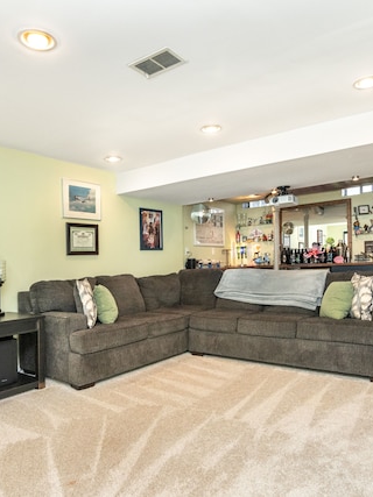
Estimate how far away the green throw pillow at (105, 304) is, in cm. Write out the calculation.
Endpoints: (100, 284), (107, 324)
Actual span: about 37.7 cm
Span in pixels = sqrt((107 - 100)^2 + (324 - 284)^2) = 41 px
Focal length: about 390 px
Distance from the camera = focal length * actual span / span in pixels = 390 * 37.7 / 41 = 358.6 cm
